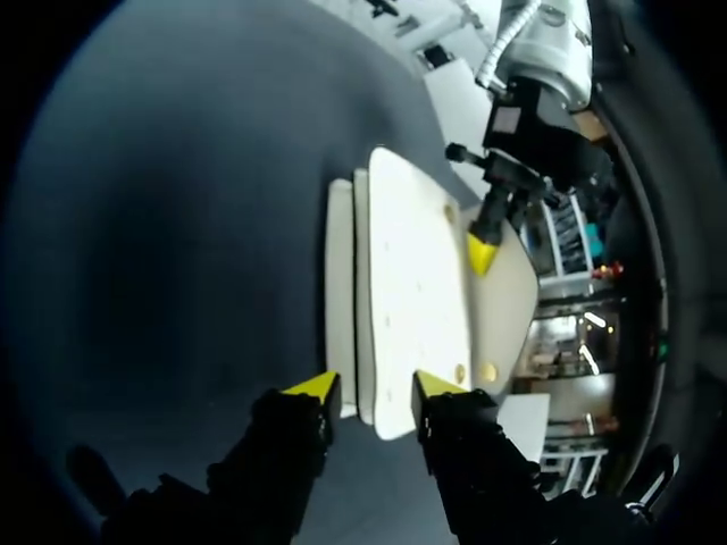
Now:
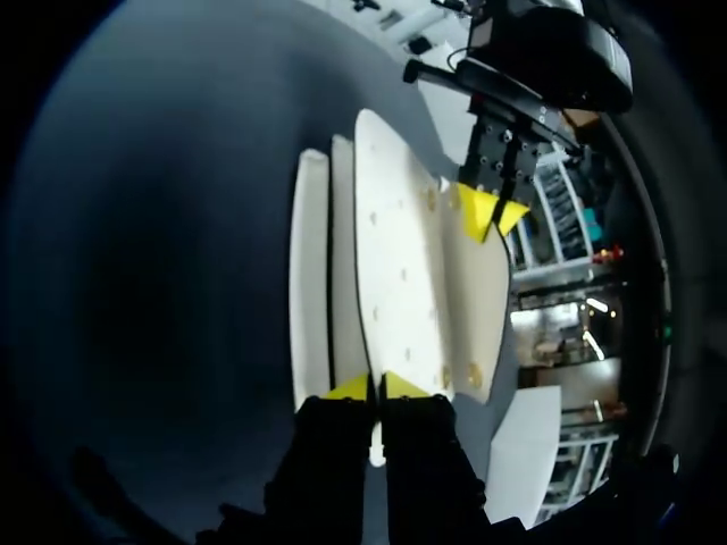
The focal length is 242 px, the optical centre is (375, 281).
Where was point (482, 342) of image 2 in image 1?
moved
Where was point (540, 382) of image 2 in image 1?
[532, 391]
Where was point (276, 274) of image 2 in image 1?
[309, 284]
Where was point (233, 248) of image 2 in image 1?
[276, 262]
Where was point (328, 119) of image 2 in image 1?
[351, 145]
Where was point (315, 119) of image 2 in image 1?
[340, 145]
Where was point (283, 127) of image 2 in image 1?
[314, 154]
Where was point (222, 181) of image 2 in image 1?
[265, 204]
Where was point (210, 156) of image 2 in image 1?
[255, 180]
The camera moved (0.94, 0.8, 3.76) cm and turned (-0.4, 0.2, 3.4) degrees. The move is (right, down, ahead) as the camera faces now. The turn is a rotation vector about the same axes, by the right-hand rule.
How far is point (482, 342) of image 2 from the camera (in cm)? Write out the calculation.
Same point in image 1: it moved, so can't triangulate
Depth ≈ 15.5 cm
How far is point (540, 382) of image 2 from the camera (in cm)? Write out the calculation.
Same point in image 1: (532, 391)
Lens distortion: too large to triangulate
Depth ≈ 319.3 cm
